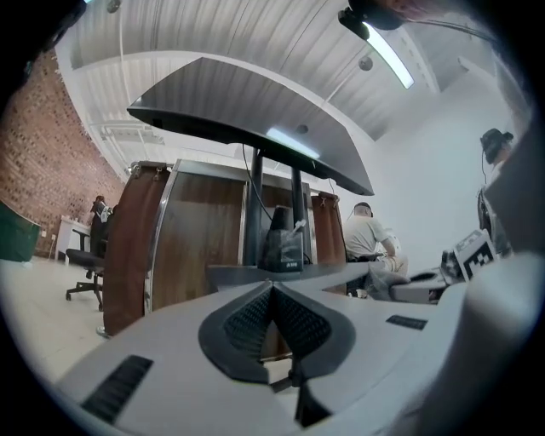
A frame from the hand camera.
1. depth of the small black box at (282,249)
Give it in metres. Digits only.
0.247
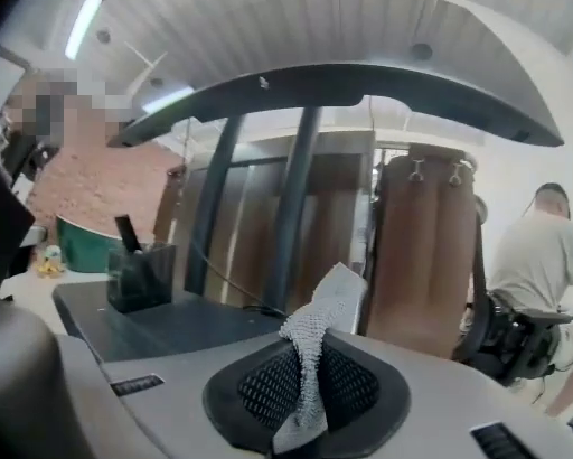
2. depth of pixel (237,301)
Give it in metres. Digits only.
0.477
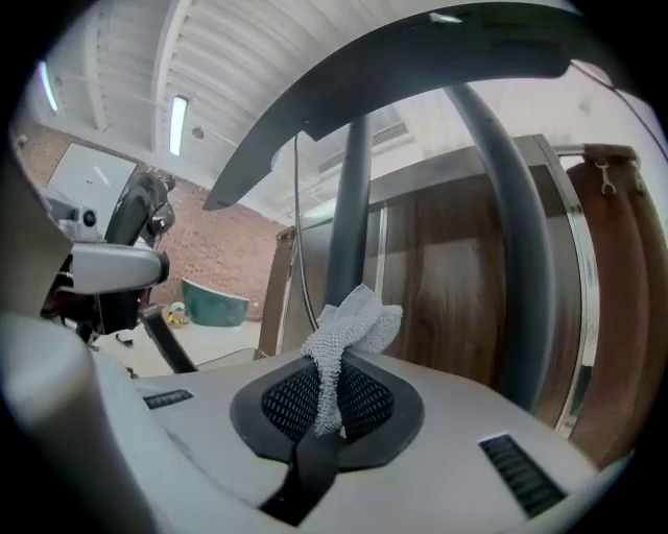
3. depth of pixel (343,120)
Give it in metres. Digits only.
0.167
